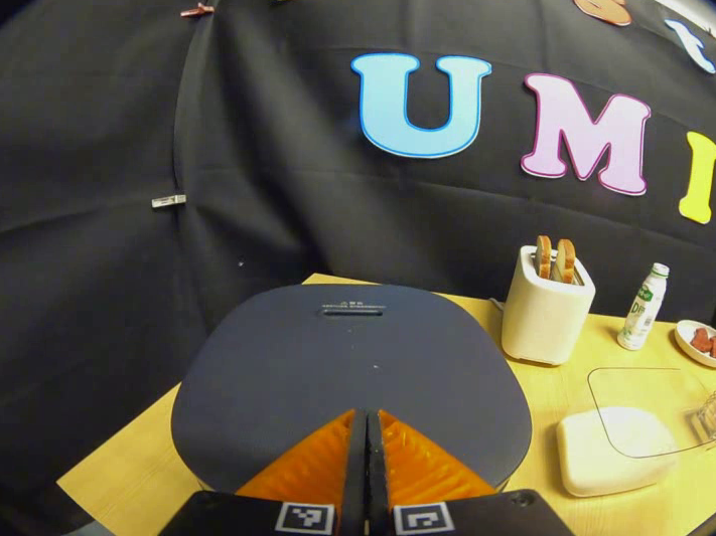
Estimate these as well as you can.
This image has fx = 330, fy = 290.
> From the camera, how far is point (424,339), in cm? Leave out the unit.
20.4
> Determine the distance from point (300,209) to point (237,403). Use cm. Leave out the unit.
69.8
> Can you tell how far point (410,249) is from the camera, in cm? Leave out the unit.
78.1
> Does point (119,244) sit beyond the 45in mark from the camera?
Nope
